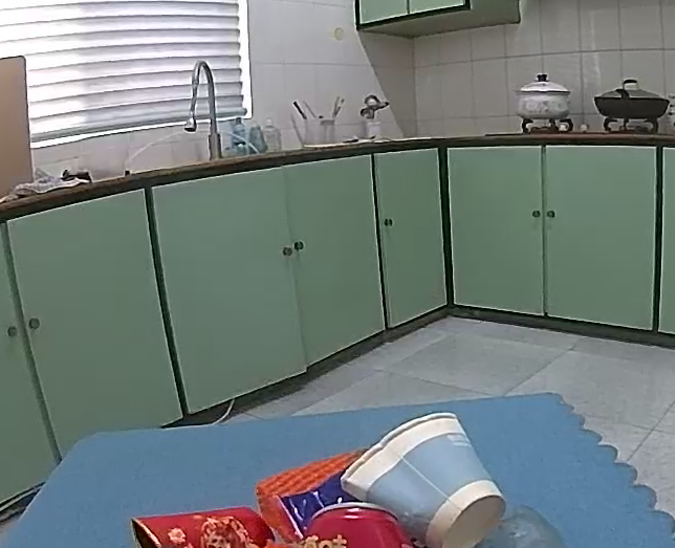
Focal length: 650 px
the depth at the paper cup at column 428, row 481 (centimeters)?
In camera coordinates, the paper cup at column 428, row 481 has a depth of 37 cm.
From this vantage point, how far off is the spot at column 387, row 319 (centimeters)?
Along the camera's viewing axis, the spot at column 387, row 319 is 252 cm out.
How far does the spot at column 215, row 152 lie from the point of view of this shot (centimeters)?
In camera coordinates, the spot at column 215, row 152 has a depth of 240 cm.
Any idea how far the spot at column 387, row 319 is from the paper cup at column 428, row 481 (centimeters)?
The spot at column 387, row 319 and the paper cup at column 428, row 481 sit about 216 cm from each other.
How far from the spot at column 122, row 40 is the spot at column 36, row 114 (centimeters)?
As the crow flies, the spot at column 36, row 114 to the spot at column 122, row 40 is 43 cm.
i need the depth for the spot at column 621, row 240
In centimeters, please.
The range from the camera to the spot at column 621, row 240 is 220 cm.
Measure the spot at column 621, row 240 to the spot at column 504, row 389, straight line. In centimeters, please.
The direct distance between the spot at column 621, row 240 and the spot at column 504, row 389 works out to 74 cm.
